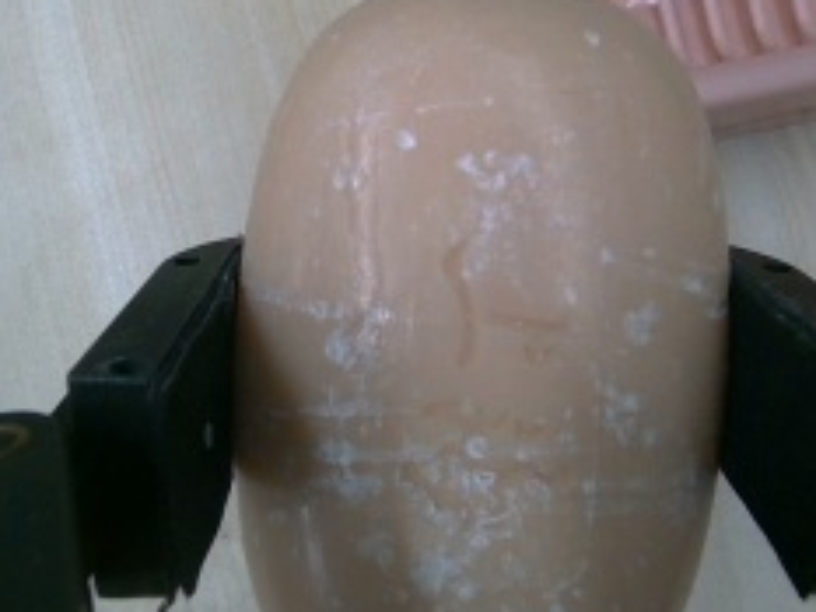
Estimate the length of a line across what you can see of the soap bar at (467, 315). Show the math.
True span ≈ 5.1 cm
Edge pixels: (239, 307), (722, 325)
Apparent span = sqrt((722 - 239)^2 + (325 - 307)^2) = 483 px
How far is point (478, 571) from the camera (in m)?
0.069
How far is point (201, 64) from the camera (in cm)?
16.8
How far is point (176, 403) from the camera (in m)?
0.068
